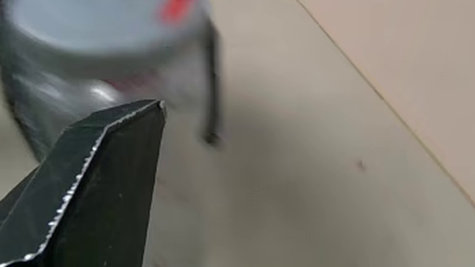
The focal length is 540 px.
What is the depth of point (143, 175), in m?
0.089
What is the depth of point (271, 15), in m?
0.458
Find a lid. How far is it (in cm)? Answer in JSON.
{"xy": [86, 14], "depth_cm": 12.6}
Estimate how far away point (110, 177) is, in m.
0.072
